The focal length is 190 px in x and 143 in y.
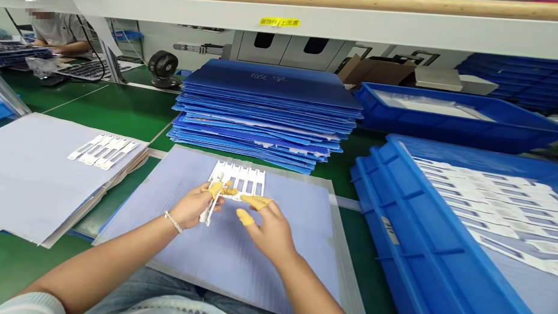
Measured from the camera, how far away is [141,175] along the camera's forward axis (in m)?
0.450

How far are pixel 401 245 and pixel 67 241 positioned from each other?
1.300m

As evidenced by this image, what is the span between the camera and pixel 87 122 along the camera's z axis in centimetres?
74.3

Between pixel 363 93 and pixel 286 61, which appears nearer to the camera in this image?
pixel 363 93

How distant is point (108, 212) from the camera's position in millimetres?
354

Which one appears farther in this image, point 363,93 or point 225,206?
point 363,93

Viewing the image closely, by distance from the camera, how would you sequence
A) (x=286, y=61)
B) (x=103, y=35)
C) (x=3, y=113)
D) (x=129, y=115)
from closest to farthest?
(x=103, y=35)
(x=3, y=113)
(x=129, y=115)
(x=286, y=61)

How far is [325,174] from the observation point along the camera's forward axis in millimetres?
1600

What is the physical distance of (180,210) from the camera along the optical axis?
30.1 centimetres

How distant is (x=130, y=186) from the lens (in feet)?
1.376

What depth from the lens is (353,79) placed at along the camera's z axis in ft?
4.212

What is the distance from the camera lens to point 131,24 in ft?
6.225

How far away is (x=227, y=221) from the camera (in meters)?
0.453

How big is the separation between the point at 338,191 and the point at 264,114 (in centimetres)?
113.5

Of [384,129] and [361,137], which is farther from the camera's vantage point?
[361,137]

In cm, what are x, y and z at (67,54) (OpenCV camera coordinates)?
(-147.6, -99.5, 80.2)

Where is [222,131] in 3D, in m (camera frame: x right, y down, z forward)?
(-0.173, -0.105, 0.583)

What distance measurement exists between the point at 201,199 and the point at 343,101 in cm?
49.1

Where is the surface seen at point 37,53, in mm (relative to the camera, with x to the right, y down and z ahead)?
(-1362, -811, 571)

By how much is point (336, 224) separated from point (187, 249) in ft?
1.206

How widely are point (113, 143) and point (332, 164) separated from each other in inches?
58.26

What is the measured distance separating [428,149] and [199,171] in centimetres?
62.8

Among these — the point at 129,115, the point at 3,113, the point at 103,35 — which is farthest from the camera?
the point at 129,115
